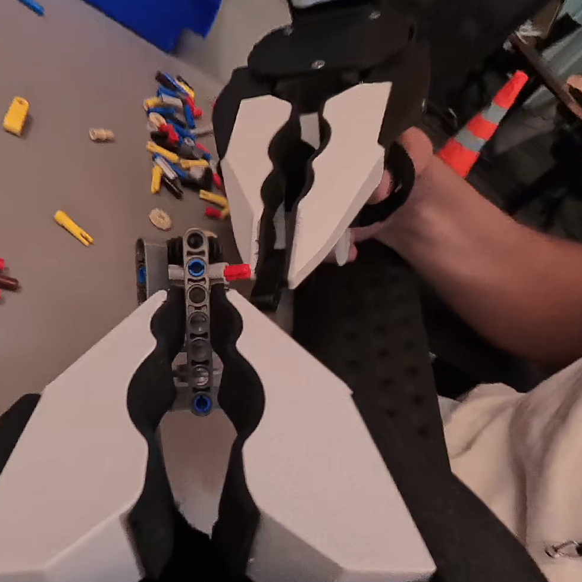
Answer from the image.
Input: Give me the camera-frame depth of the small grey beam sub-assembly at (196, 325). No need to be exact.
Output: 14 cm
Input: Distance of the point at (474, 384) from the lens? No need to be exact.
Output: 51 cm
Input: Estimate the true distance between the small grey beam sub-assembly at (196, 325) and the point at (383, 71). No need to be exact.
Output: 15 cm
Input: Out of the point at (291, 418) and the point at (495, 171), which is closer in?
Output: The point at (291, 418)
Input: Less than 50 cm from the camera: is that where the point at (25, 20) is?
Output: Yes
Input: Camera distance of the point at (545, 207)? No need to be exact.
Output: 396 cm
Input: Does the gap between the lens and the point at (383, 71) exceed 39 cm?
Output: No
